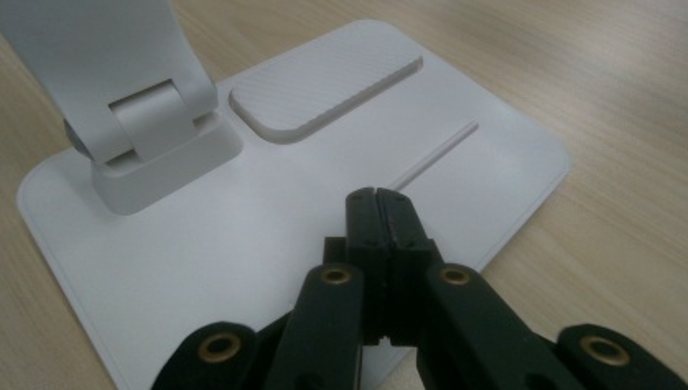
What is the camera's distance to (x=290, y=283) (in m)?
0.104

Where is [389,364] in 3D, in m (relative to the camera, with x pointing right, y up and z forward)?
(0.011, -0.040, 0.085)

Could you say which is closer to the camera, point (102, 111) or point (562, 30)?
point (102, 111)

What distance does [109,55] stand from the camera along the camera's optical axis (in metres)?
0.091

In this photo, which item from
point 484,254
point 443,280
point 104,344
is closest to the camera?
point 443,280

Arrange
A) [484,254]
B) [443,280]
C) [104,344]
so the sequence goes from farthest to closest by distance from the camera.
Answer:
[484,254]
[104,344]
[443,280]

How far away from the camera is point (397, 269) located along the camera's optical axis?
0.247ft

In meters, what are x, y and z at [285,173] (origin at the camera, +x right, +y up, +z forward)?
(-0.020, 0.007, 0.125)

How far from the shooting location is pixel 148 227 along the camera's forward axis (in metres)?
0.110

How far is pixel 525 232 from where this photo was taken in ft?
0.451

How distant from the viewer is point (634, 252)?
13.6 cm

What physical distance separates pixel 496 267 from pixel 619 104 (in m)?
0.133

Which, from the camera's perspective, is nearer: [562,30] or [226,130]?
[226,130]

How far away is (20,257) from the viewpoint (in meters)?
0.117

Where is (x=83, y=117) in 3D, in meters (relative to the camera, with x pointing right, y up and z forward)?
(-0.067, 0.020, 0.090)

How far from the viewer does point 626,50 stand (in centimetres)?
22.3

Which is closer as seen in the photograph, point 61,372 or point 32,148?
point 61,372

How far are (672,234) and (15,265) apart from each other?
239 millimetres

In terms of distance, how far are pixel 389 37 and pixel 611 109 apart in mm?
123

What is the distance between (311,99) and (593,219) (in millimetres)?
122

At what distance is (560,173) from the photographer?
0.138 meters

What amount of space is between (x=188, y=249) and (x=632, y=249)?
16.0 cm

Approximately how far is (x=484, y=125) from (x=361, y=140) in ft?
0.174
